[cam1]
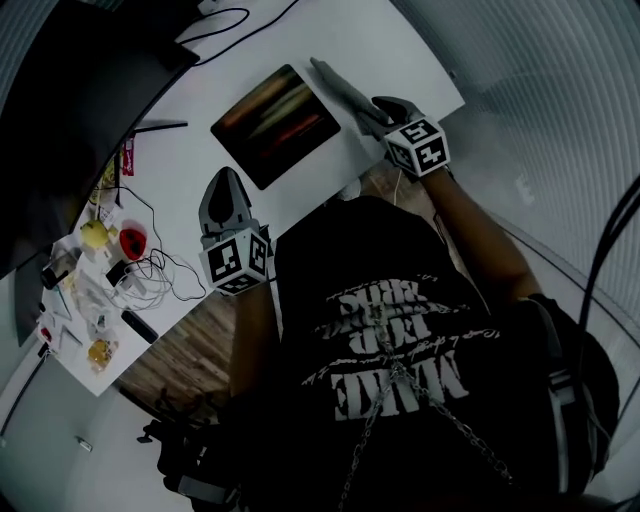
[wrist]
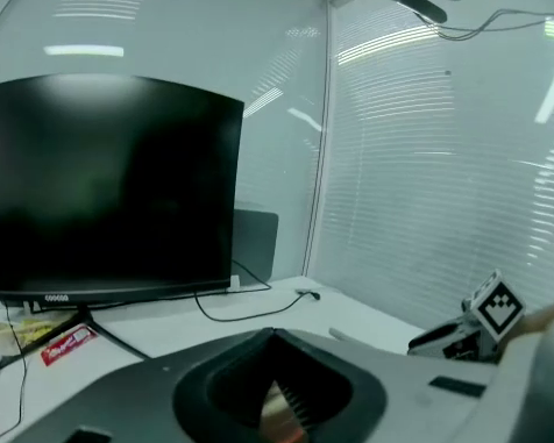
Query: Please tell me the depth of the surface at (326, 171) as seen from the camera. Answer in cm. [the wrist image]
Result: approx. 72.6 cm
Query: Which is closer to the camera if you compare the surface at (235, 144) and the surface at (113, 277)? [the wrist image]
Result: the surface at (113, 277)
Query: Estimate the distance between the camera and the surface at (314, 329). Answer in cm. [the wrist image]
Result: approx. 37.0 cm
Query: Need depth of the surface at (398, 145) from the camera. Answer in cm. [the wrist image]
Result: approx. 50.8 cm
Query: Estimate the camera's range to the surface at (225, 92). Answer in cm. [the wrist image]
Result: approx. 45.1 cm
